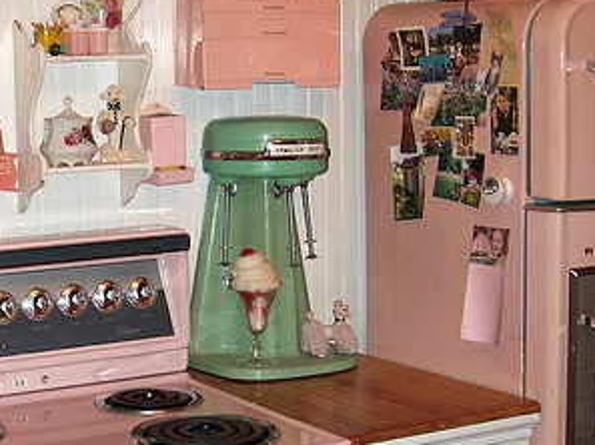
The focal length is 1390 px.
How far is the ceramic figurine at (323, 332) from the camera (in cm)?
272.5
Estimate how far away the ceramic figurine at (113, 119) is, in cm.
264.6
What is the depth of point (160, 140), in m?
2.635
